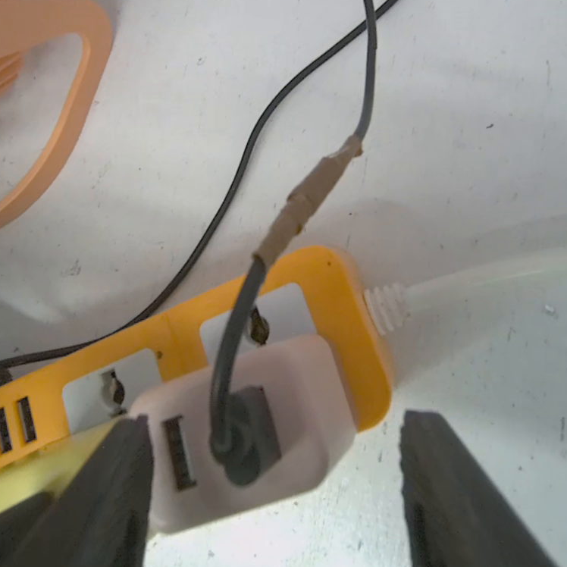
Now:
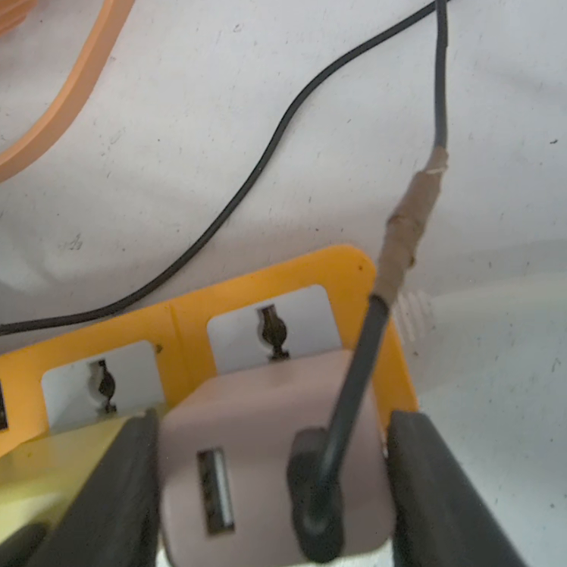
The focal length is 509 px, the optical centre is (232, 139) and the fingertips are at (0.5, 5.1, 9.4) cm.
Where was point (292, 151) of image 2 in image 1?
[262, 166]
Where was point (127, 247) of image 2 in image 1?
[120, 267]
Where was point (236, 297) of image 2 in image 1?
[222, 302]
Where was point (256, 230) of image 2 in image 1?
[235, 241]
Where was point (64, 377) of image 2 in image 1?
[80, 388]
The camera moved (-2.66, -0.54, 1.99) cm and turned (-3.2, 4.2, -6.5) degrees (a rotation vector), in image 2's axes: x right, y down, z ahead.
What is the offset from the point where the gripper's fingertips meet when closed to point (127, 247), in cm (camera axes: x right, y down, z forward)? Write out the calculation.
Same point in image 1: (120, 267)
Lens distortion: small
With the camera's turn undone = (120, 267) rotated by (3.2, -4.2, 6.5) degrees = (69, 224)
Parallax in x = 69 - 127 = -58 px
Pixels from centre = 69 - 232 = -163 px
Depth = (focal length * move right - pixels from centre * move ahead) / parallax = (509 * (-2.66) - (-163) * 1.99) / (-58) = (-1353.94 - (-324.37)) / (-58) = -1029.57 / (-58) = 17.8 cm
Right of the camera ≈ -3.7 cm
Down from the camera ≈ 3.5 cm
From the fingertips = (right, down, depth) - fingertips = (-3.7, 3.5, 17.8) - (0.5, 5.1, 9.4) = (-4.2, -1.6, 8.4) cm
Would the fingertips close on that exact spot? no
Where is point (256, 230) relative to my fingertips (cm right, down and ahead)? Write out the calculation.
Same point in image 1: (235, 241)
Lens distortion: small
With the camera's turn undone = (235, 241) rotated by (3.2, -4.2, 6.5) degrees = (188, 210)
Parallax in x = 188 - 256 = -68 px
Pixels from centre = 188 - 232 = -44 px
Depth = (focal length * move right - pixels from centre * move ahead) / parallax = (509 * (-2.66) - (-44) * 1.99) / (-68) = (-1353.94 - (-87.56)) / (-68) = -1266.38 / (-68) = 18.6 cm
Right of the camera ≈ 0.9 cm
Down from the camera ≈ 3.1 cm
From the fingertips = (right, down, depth) - fingertips = (0.9, 3.1, 18.6) - (0.5, 5.1, 9.4) = (0.4, -2.0, 9.2) cm
Would the fingertips close on that exact spot? no
